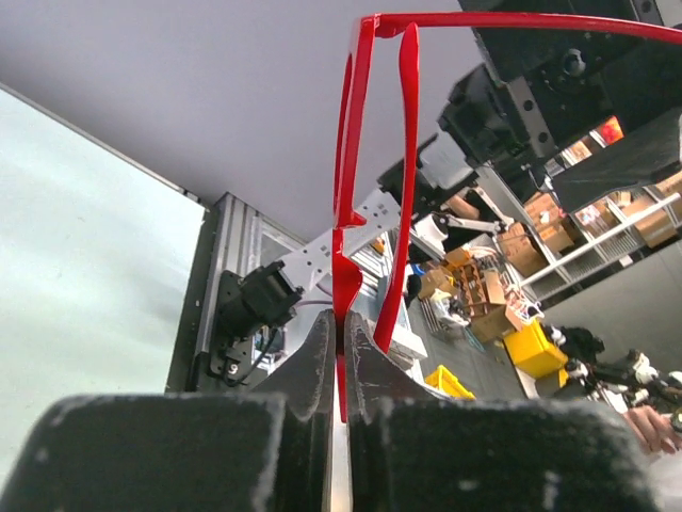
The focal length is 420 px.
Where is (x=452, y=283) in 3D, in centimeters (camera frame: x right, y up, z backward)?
(93.3, -20.8, -360.8)

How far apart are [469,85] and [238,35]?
456 millimetres

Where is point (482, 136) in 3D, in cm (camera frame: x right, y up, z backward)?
(12.6, 11.3, -38.0)

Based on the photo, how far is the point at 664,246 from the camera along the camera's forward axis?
3.78 metres

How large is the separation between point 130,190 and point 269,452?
740 mm

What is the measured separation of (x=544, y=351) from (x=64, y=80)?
420.3 centimetres

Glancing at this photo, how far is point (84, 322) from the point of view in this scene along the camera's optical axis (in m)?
0.50

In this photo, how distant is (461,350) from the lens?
3.53m

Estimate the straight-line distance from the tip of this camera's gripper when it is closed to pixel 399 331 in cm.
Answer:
80.1

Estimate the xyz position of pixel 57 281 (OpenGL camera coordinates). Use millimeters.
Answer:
(-354, -27, -507)

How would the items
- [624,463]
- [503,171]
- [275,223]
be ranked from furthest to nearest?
[503,171] → [275,223] → [624,463]

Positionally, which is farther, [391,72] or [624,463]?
[391,72]

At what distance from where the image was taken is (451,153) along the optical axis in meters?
0.47

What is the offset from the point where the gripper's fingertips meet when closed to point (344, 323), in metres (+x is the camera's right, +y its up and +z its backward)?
(0.002, -0.002, 0.022)

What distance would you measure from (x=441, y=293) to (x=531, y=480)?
11.487ft

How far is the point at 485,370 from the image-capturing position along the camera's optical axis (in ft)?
12.01

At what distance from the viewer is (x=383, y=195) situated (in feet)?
1.98

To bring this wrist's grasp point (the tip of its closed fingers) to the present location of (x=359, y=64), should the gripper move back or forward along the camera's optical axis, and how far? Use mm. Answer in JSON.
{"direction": "back", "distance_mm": 27}

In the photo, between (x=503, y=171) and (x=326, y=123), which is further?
(x=503, y=171)

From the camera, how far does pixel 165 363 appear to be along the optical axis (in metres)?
0.55

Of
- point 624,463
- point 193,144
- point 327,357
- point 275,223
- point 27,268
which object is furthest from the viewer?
point 275,223

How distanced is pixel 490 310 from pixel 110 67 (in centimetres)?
365.7

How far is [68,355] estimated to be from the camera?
470 millimetres

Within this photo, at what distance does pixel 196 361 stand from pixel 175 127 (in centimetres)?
42.1

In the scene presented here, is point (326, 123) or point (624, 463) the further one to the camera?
point (326, 123)

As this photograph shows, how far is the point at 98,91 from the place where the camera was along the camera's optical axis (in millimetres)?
682

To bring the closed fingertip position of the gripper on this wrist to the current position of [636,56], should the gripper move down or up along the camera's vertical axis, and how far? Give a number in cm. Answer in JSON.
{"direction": "up", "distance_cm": 13.1}
